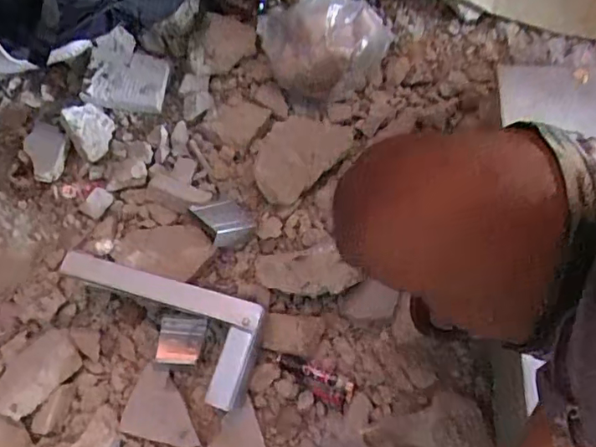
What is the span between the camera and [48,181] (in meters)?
0.920

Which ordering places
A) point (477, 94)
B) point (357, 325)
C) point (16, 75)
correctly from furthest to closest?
point (16, 75) > point (477, 94) > point (357, 325)

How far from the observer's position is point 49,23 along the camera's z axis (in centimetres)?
76.0

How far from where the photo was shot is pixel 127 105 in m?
0.961

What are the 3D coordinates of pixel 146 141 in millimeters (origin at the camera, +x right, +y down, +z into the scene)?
(-253, -137, 911)

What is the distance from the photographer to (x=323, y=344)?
2.559ft

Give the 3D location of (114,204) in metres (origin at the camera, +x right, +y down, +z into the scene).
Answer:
(-0.303, -0.031, 0.896)

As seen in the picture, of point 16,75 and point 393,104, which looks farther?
point 16,75

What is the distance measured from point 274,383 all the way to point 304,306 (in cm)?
11.7

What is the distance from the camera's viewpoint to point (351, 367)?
0.771m

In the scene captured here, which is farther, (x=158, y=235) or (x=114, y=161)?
(x=114, y=161)

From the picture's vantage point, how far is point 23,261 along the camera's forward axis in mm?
858

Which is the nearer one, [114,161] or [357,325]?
[357,325]

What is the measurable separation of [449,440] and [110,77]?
0.787m

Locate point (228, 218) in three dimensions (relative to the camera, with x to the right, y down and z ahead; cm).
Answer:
(-10.4, -0.8, 82.5)

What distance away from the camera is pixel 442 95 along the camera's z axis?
87.9 cm

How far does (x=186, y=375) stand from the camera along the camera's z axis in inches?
30.61

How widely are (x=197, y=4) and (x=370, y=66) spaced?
302mm

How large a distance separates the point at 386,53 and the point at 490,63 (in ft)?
0.556

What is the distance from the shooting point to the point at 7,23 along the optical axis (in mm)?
774

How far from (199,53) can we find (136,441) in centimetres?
61.2

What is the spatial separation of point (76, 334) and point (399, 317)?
1.542 feet

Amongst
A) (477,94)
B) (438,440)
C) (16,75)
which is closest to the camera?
(438,440)
